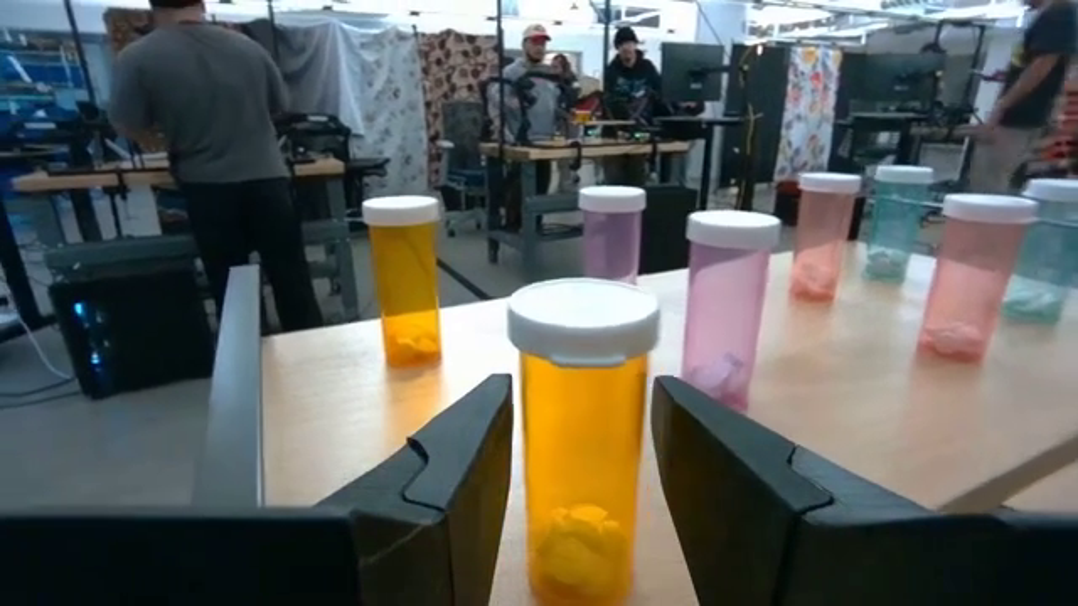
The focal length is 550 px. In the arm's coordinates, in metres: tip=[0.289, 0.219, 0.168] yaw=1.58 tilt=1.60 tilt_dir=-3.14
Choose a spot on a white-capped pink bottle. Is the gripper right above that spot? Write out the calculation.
White-capped pink bottle: pixel (612, 204)
Going straight down, the gripper lands at: (592, 402)
Gap right in the picture: about 0.017 m
Gap up in the picture: about 0.119 m
Picture right, in the arm's axes = (cos(yaw), sin(yaw)) = (cos(1.58), sin(1.58)) = (-0.009, 1.000)
Picture up, in the arm's axes = (-sin(yaw), cos(yaw)) = (-1.000, -0.009)
Move = gap right * picture right + gap up * picture up = 0.017 * (-0.009, 1.000) + 0.119 * (-1.000, -0.009) = (-0.119, 0.016) m
New position = tip + move = (0.289, 0.219) + (-0.119, 0.016) = (0.170, 0.235) m
Length of the move = sqrt((-0.119)^2 + 0.016^2) = 0.120 m
Lined up (within 0.02 m)? 0.120 >= 0.02, so no
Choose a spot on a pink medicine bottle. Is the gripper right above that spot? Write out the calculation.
Pink medicine bottle: pixel (829, 191)
Going straight down, the gripper lands at: (592, 402)
Gap right in the picture: about 0.130 m
Gap up in the picture: about 0.170 m
Picture right, in the arm's axes = (cos(yaw), sin(yaw)) = (cos(1.58), sin(1.58)) = (-0.009, 1.000)
Picture up, in the arm's axes = (-sin(yaw), cos(yaw)) = (-1.000, -0.009)
Move = gap right * picture right + gap up * picture up = 0.130 * (-0.009, 1.000) + 0.170 * (-1.000, -0.009) = (-0.171, 0.128) m
New position = tip + move = (0.289, 0.219) + (-0.171, 0.128) = (0.118, 0.347) m
Length of the move = sqrt((-0.171)^2 + 0.128^2) = 0.214 m
Lined up (within 0.02 m)? 0.214 >= 0.02, so no
